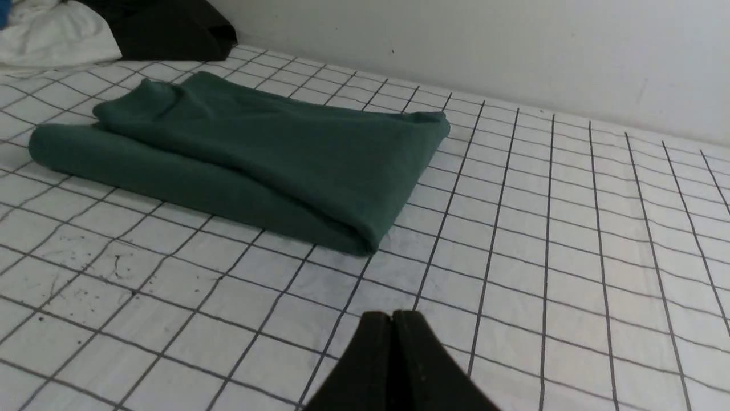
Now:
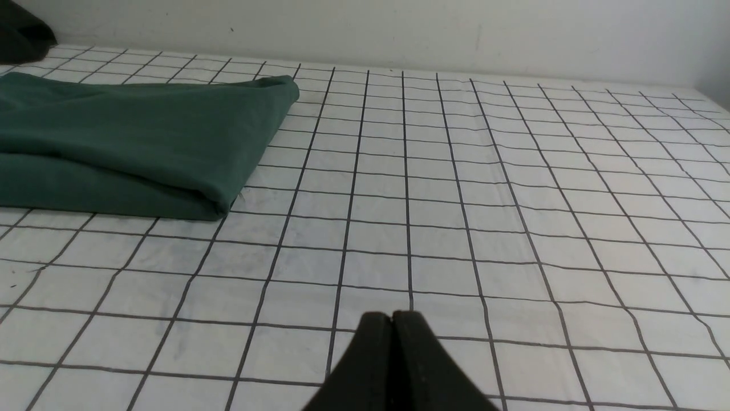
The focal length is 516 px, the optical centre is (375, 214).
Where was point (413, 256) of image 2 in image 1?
[547, 336]
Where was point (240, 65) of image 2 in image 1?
[395, 88]
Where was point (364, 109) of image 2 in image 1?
[509, 154]
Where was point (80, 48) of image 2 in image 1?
[257, 51]
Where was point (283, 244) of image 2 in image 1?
[421, 295]
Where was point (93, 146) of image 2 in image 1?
[272, 170]
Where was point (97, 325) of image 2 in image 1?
[261, 345]
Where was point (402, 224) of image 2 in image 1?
[539, 296]
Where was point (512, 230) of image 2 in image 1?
[656, 328]
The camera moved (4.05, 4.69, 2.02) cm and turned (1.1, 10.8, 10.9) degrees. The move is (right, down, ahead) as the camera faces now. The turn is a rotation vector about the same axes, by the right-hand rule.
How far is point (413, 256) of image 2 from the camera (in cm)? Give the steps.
Match in image 1: (547, 336)
Lens distortion: small
Corrected for the turn = (547, 336) rotated by (-1.1, -10.8, -10.9) degrees = (465, 316)
Shift in y = 316 − 256 = 60 px
Pixels from centre = 316 − 214 = 102 px
Depth = (focal length × move down − pixels from centre × move ahead) / shift = (516 × 4.69 − 102 × 2.02) / 60 = (2420.04 − 206.04) / 60 = 2214 / 60 = 36.9 cm
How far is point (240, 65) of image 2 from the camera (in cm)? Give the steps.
Match in image 1: (395, 88)
Lens distortion: small
Corrected for the turn = (395, 88) rotated by (-1.1, -10.8, -10.9) degrees = (274, 104)
Shift in y = 104 − 65 = 39 px
Pixels from centre = 104 − 214 = -110 px
Depth = (focal length × move down − pixels from centre × move ahead) / shift = (516 × 4.69 − (-110) × 2.02) / 39 = (2420.04 − (-222.2)) / 39 = 2642.24 / 39 = 67.7 cm
